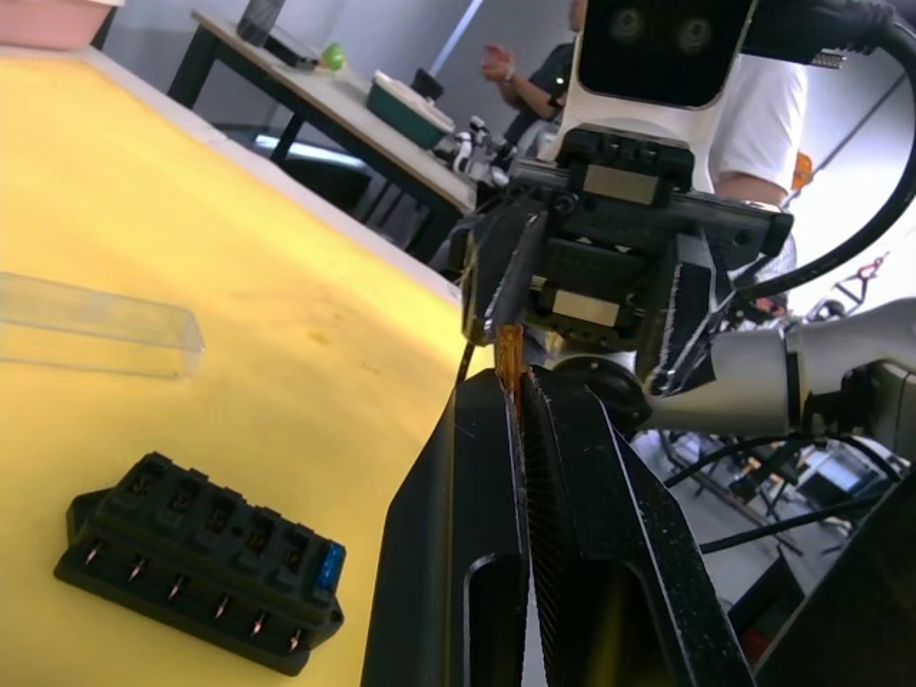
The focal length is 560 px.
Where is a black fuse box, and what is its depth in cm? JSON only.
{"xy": [169, 544], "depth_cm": 18.9}
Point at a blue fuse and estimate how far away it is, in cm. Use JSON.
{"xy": [329, 576], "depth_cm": 21.1}
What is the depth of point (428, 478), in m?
0.066
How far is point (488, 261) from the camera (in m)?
0.127
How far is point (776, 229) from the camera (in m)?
0.160
